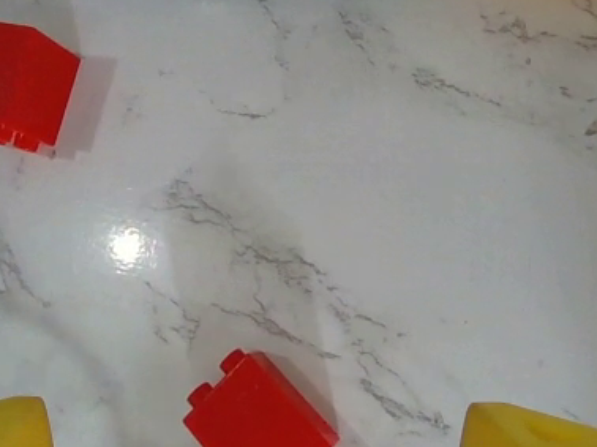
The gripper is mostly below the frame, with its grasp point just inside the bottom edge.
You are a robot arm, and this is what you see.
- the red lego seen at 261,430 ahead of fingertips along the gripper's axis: 7.4 centimeters
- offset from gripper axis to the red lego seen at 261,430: right by 0.1 centimeters and down by 7.4 centimeters
